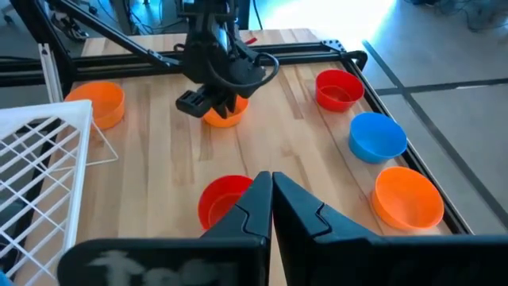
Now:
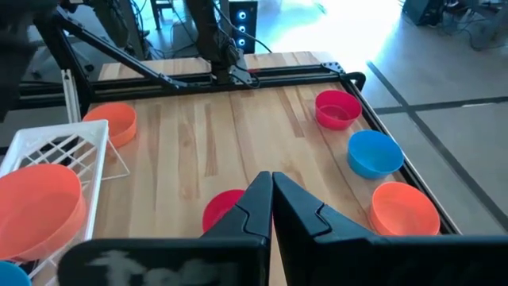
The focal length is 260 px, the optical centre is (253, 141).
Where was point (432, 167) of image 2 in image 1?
[425, 149]
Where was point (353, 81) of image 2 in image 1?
[354, 60]
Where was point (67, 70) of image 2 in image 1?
[45, 44]
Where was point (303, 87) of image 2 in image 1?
[302, 66]
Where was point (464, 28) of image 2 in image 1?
[462, 7]
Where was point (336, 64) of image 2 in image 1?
[337, 42]
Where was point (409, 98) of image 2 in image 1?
[404, 79]
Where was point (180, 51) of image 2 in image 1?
[170, 27]
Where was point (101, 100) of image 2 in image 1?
[84, 78]
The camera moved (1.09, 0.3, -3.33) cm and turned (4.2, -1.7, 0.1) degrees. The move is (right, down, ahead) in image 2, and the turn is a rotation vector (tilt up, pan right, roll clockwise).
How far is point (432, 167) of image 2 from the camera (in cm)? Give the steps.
Match in image 1: (425, 149)
Lens distortion: small
Without the rotation = (425, 149) rotated by (-4.2, 1.7, -0.1) degrees = (437, 168)
Shift in x = 437 - 432 = 5 px, too small to triangulate
Depth ≈ 173.1 cm
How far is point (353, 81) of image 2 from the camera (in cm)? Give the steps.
Match in image 1: (354, 60)
Lens distortion: small
Without the rotation = (354, 60) rotated by (-4.2, 1.7, -0.1) degrees = (361, 79)
Shift in x = 361 - 353 = 8 px, too small to triangulate
Depth ≈ 78.6 cm
